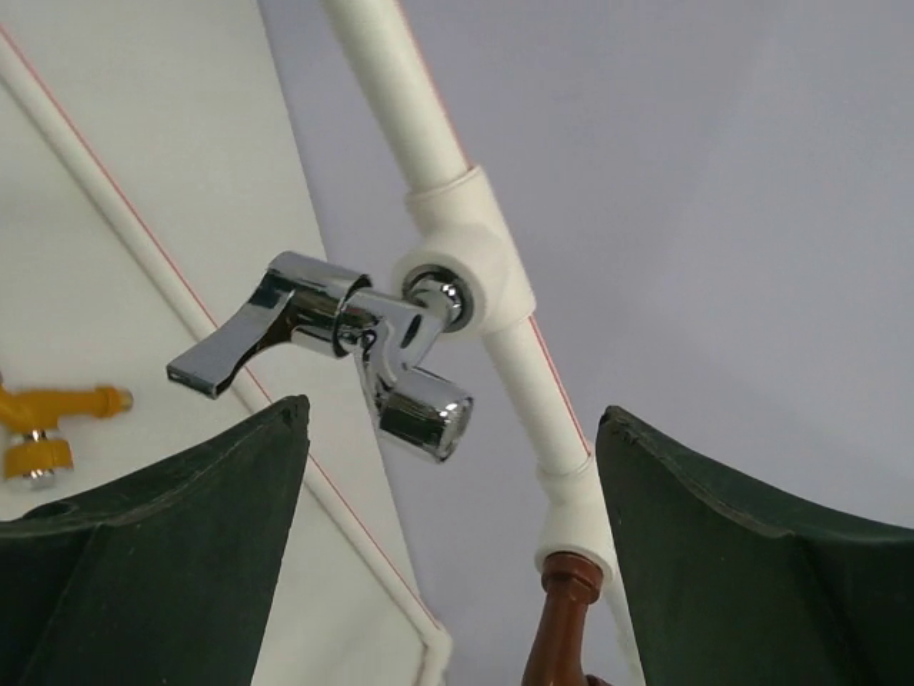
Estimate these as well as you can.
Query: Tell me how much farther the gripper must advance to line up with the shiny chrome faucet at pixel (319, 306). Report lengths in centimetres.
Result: 4.1 cm.
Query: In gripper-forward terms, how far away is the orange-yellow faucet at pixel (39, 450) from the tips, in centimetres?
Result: 10.3 cm.
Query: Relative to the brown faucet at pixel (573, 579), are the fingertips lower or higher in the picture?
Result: Higher.
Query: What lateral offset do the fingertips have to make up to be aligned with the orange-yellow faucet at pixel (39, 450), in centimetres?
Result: Left by 28.5 cm.
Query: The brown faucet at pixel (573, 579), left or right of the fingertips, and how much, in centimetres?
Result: Right by 5.4 cm.
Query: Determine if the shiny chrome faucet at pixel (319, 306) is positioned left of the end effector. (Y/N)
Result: Y.
